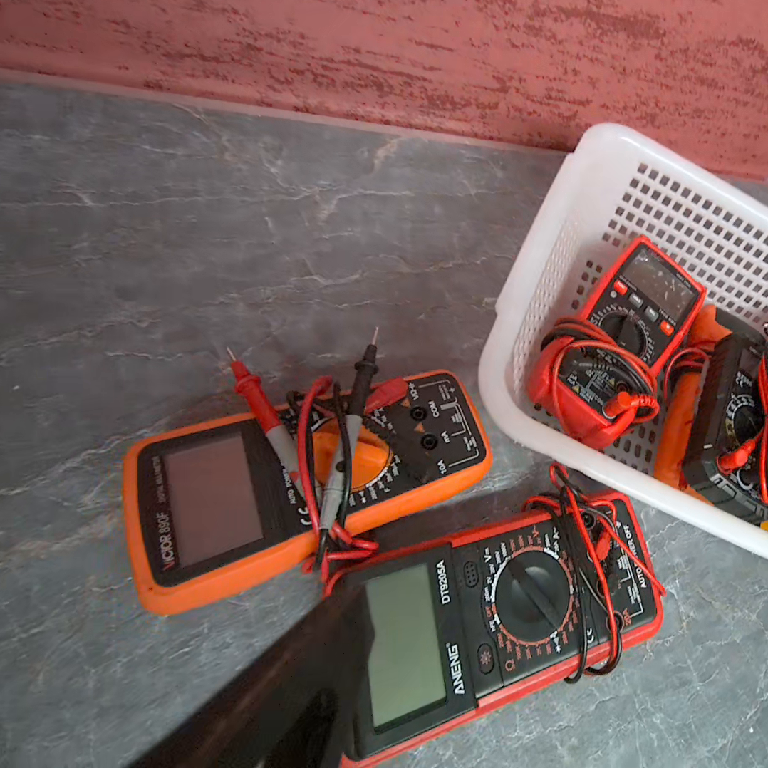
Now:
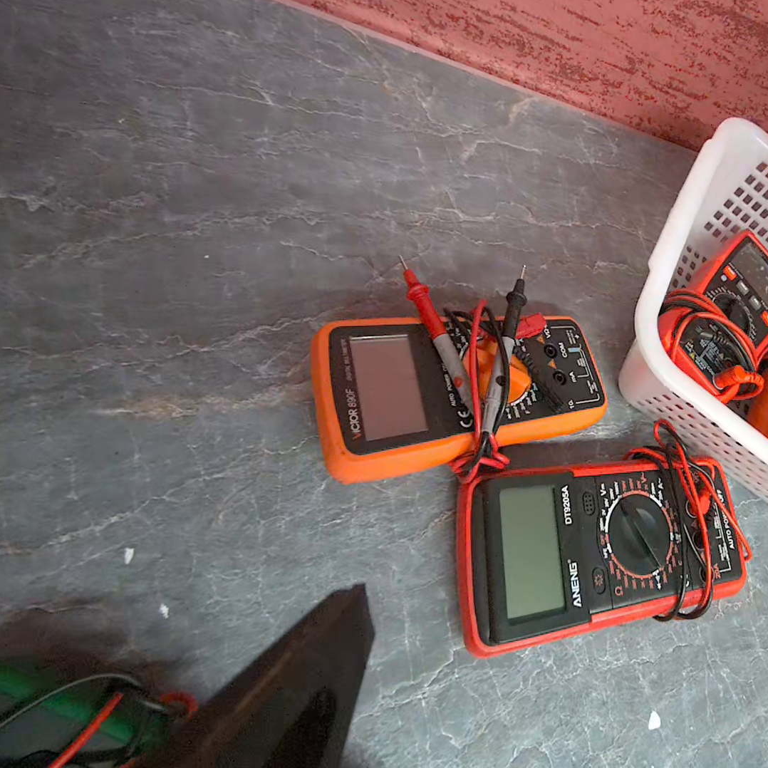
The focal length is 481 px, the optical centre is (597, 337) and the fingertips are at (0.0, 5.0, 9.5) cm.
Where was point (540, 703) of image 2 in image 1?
out of view
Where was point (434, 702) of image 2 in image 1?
out of view
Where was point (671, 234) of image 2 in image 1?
[520, 271]
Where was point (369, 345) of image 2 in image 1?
[188, 456]
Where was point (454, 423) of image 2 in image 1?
[294, 523]
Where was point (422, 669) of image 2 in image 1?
out of view
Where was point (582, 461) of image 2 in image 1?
[474, 522]
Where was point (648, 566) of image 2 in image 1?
[544, 630]
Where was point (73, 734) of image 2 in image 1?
out of view
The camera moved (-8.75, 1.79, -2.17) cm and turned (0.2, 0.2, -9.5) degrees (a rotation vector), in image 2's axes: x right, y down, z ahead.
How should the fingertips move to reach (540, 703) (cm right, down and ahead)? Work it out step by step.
In image 1: out of view, so can't triangulate
Depth ≈ 27.1 cm
Right of the camera ≈ -3.2 cm
Down from the camera ≈ 19.4 cm
From the fingertips = (right, down, depth) - fingertips = (-3.2, 19.4, 27.1) - (0.0, 5.0, 9.5) = (-3.2, 14.4, 17.6) cm
Between the fingers? no
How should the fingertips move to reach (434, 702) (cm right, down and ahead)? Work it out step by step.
In image 1: out of view, so can't triangulate
Depth ≈ 24.9 cm
Right of the camera ≈ -8.5 cm
Down from the camera ≈ 17.7 cm
From the fingertips = (right, down, depth) - fingertips = (-8.5, 17.7, 24.9) - (0.0, 5.0, 9.5) = (-8.5, 12.7, 15.4) cm
Between the fingers? no
